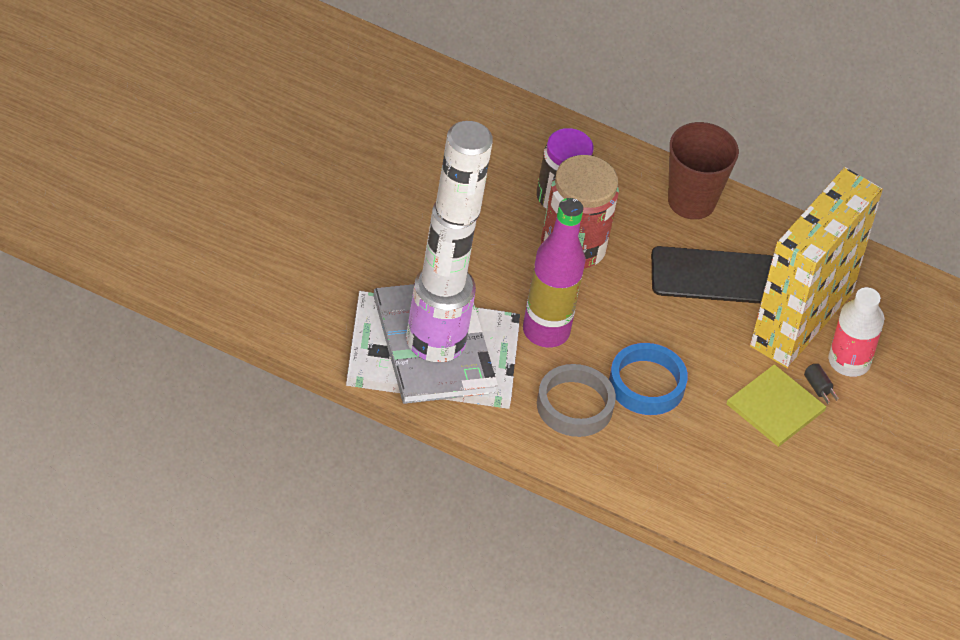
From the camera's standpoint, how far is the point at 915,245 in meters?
6.259

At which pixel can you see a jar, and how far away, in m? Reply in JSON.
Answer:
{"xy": [594, 198], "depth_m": 5.159}

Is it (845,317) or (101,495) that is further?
(101,495)

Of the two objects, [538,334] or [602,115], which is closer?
[538,334]

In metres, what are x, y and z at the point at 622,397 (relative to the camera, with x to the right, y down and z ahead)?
(0.174, 0.095, 5.117)

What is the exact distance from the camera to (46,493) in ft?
18.965

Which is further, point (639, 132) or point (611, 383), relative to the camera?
point (639, 132)

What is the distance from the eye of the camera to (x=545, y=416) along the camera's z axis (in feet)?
16.692

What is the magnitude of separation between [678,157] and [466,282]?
1.397ft

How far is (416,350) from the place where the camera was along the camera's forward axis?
508.8 centimetres

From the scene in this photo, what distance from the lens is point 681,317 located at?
17.152ft

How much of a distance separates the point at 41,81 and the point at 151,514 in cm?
72.1

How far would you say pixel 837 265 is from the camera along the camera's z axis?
513.7 cm

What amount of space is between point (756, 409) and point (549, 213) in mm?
359

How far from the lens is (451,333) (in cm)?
505.1

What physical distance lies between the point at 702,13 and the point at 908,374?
142.6 cm

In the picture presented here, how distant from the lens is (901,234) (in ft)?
20.569

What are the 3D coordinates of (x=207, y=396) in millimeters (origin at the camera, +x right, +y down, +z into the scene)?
(-386, 108, 5921)
